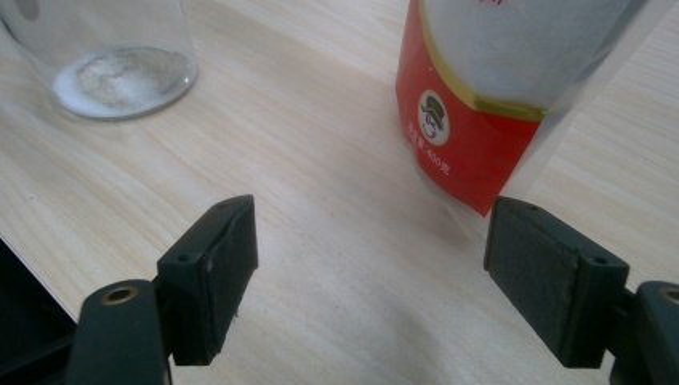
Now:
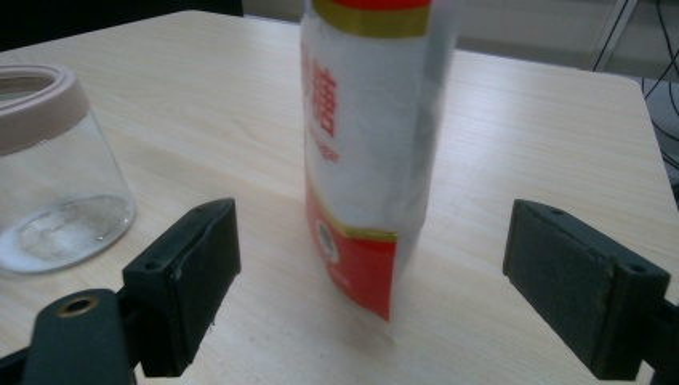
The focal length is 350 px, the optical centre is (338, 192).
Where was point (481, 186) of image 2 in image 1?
hidden
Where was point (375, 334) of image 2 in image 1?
[463, 228]
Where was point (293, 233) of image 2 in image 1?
[372, 113]
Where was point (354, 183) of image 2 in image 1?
[518, 34]
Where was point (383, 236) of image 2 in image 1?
[525, 113]
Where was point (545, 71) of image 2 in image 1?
out of view
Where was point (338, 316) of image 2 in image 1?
[424, 205]
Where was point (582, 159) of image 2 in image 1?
out of view
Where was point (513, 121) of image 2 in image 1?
hidden
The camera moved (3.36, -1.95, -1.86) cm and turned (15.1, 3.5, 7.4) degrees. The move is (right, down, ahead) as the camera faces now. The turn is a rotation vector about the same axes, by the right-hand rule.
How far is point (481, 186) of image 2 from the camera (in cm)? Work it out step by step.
In image 1: hidden, so can't triangulate
Estimated depth ≈ 26.4 cm
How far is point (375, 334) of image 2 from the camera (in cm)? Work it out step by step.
In image 1: (463, 228)
Lens distortion: small
Without the rotation = (463, 228) rotated by (-15.1, -3.5, -7.4) degrees = (456, 308)
Shift in x = 456 - 375 = 81 px
Pixels from centre = 456 - 338 = 118 px
Depth = (focal length · move right - pixels from centre · move ahead) / shift = (350 · 3.36 - 118 · (-1.86)) / 81 = (1176 - (-219.48)) / 81 = 1395.48 / 81 = 17.2 cm
